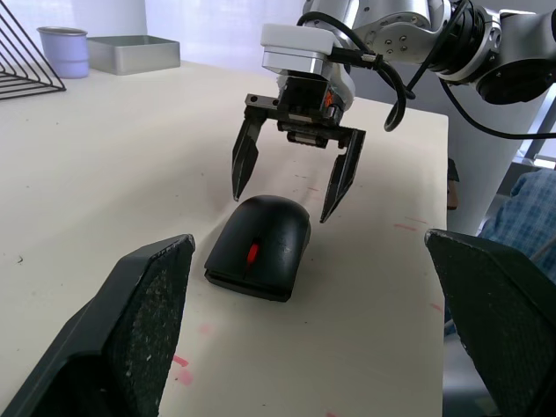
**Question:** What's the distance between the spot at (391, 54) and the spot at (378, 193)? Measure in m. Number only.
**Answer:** 0.131

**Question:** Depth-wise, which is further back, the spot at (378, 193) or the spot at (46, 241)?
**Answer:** spot at (378, 193)

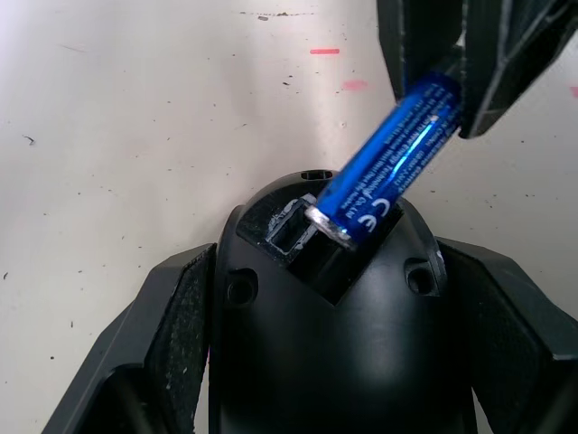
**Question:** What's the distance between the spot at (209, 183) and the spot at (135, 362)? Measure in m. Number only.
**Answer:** 0.074

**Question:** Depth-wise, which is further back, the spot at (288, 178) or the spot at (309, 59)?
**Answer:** spot at (309, 59)

